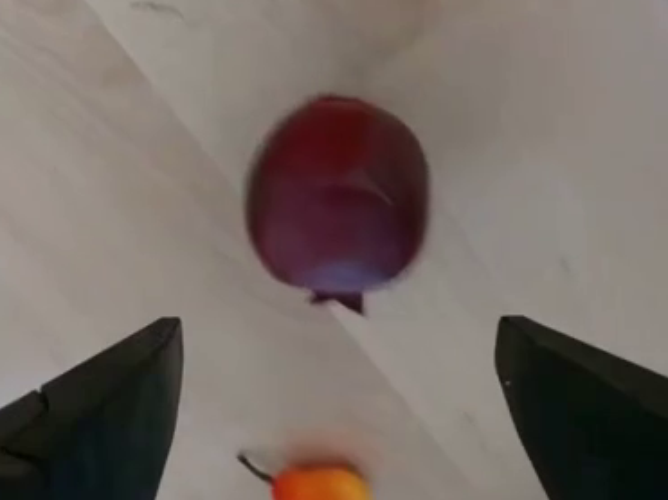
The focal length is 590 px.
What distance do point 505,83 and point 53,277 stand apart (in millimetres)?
158

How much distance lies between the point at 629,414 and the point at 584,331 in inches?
4.35

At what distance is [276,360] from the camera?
20.0 centimetres

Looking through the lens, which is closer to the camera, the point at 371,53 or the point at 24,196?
the point at 371,53

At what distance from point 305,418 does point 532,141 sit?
0.12 m

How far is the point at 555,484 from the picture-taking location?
9.1 centimetres

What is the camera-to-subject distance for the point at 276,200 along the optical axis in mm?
131

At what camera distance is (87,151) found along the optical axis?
17.1cm

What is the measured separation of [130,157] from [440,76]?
3.63 inches

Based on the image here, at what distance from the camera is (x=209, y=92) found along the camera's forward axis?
15.8cm

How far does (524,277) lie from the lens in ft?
0.56

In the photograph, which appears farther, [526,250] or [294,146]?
[526,250]

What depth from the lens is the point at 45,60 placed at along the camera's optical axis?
0.16 meters

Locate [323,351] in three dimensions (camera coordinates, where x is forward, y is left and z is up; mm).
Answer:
(195, 4, -34)

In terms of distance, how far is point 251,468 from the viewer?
226 millimetres

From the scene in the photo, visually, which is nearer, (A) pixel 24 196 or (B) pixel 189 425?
(A) pixel 24 196

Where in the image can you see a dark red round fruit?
[337, 214]

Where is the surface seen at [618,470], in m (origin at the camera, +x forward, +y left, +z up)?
(0.077, -0.036, -0.028)
